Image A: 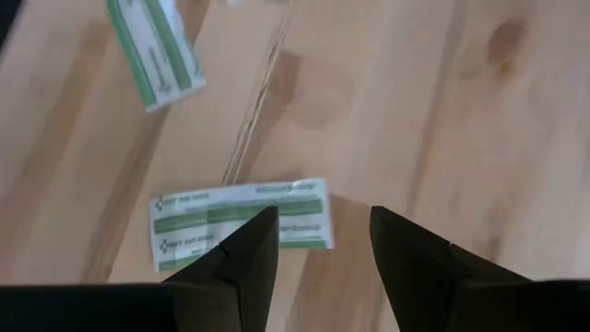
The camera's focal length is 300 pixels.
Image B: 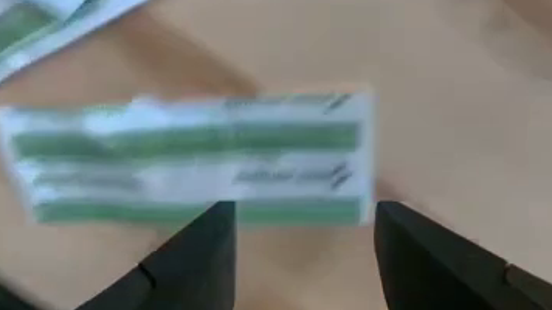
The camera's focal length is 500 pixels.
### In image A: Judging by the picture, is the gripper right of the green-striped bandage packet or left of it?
Right.

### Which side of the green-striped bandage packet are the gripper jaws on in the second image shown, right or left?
Right.

